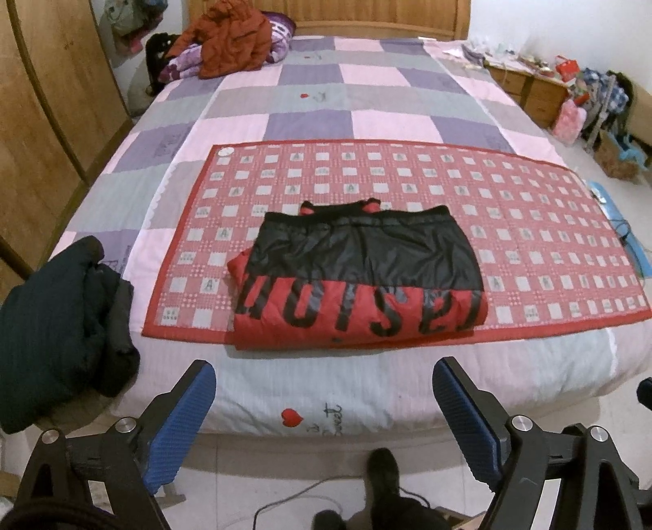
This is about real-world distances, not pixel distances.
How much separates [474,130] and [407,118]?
0.975 ft

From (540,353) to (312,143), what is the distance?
0.888 meters

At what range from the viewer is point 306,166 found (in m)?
0.744

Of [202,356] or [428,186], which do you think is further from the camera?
[428,186]

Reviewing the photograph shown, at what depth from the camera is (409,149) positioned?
30.55 inches

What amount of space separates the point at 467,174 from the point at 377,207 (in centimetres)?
38.0

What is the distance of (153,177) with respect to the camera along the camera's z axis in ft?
2.440

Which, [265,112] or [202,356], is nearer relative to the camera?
[202,356]

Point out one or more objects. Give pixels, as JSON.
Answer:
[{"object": "red heart", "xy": [291, 417]}]

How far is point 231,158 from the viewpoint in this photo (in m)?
0.772

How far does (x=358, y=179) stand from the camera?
2.345 ft

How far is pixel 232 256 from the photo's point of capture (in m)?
0.596

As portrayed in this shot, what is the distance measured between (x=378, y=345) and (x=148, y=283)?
562 millimetres

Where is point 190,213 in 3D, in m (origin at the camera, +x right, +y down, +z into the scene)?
(-0.372, -0.155, 0.665)

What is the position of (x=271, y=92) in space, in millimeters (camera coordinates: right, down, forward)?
(-231, -799, 988)

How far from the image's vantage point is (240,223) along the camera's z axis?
64.7 cm

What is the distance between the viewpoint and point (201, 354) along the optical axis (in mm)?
477
